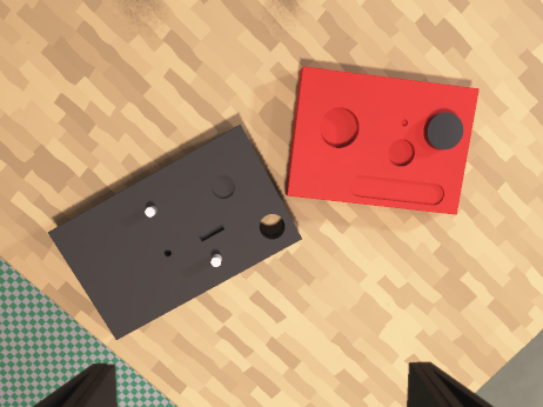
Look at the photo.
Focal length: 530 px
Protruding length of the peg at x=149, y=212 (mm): 12mm
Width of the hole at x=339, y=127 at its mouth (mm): 33mm
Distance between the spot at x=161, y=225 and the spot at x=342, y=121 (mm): 177mm
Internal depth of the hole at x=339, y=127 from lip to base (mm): 10mm
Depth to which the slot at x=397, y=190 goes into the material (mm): 3mm
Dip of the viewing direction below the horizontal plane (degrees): 84°
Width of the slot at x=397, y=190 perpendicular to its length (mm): 19mm
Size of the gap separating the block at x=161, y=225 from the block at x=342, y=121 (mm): 6mm
